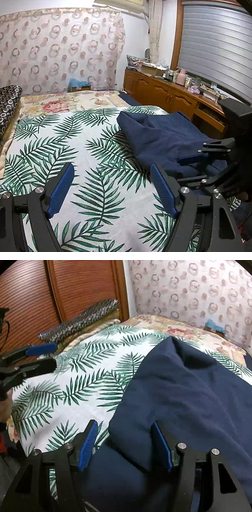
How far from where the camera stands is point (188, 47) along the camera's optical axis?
60.09 inches

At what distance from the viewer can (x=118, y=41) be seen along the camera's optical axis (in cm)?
183.3

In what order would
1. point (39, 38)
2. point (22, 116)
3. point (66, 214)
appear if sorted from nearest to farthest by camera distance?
point (66, 214) → point (22, 116) → point (39, 38)

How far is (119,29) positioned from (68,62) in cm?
105.4

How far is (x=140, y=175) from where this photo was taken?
22.3cm

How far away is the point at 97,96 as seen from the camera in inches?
51.85

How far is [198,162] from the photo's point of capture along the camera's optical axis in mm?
216

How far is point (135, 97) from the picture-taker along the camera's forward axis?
7.033ft

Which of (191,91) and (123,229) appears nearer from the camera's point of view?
(123,229)

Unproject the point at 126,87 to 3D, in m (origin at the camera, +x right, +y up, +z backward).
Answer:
(0.018, 0.725, -2.317)

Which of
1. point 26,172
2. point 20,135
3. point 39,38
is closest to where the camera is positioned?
point 26,172

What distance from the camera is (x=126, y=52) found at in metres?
2.053

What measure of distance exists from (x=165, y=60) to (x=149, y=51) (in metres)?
0.420

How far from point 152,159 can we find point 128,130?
0.084 metres

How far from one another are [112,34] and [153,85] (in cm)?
111.5

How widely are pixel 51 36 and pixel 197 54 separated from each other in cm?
215.1

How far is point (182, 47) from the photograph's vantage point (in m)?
1.614

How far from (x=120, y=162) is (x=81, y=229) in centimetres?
14.9

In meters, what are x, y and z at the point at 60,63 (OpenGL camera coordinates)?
(-0.966, 0.973, -1.573)

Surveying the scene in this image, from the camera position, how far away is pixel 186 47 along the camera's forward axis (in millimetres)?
1544

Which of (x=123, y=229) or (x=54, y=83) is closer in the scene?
(x=123, y=229)

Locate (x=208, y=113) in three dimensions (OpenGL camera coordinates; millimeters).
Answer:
(916, 148, -1170)

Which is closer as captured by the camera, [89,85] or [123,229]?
[123,229]
